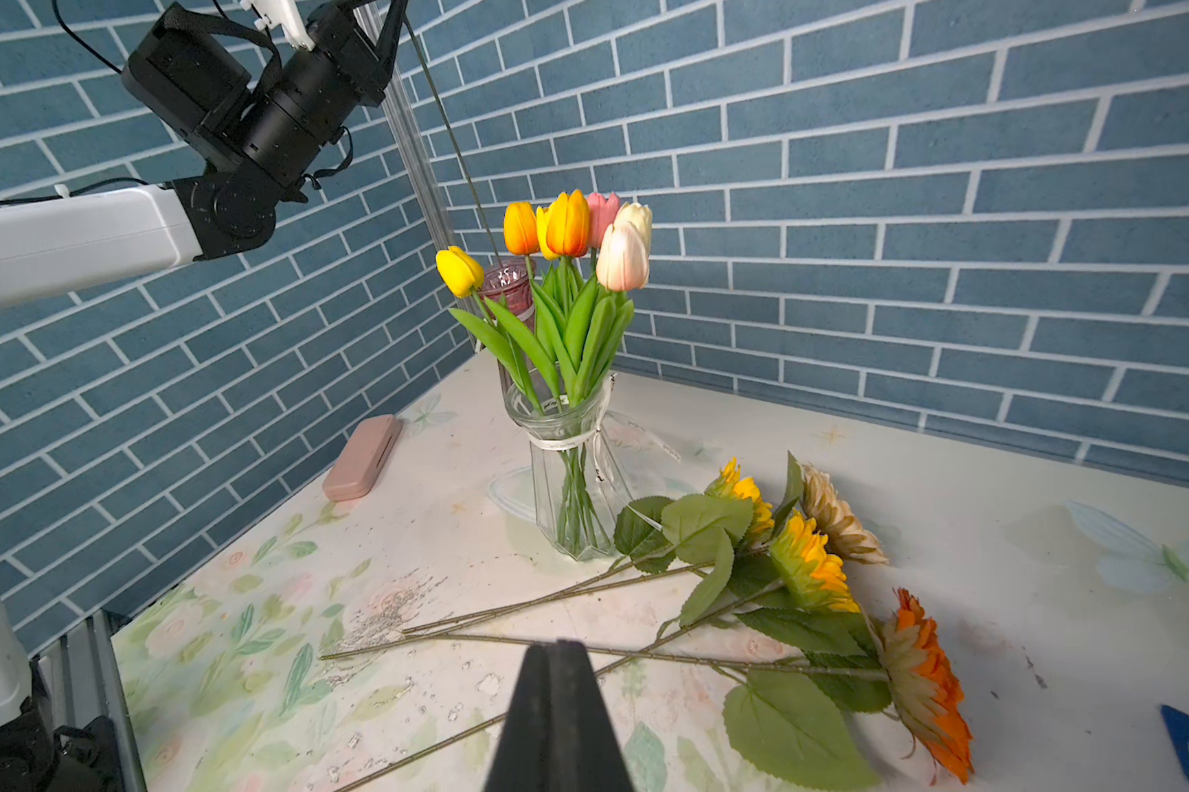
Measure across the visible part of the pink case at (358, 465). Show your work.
True size ~ 15.6 cm
Edge pixels: (337, 501), (390, 415)
Size in the image = sqrt((390 - 337)**2 + (501 - 415)**2) = 101 px
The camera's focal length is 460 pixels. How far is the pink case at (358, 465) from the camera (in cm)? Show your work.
Distance from the camera = focal length * true size / size in the image = 460 * 15.6 / 101 = 71.0 cm
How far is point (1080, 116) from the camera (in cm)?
34.8
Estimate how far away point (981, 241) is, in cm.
42.0
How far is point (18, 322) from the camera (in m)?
0.535
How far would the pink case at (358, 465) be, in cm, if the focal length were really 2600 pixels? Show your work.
Distance from the camera = focal length * true size / size in the image = 2600 * 15.6 / 101 = 401.6 cm
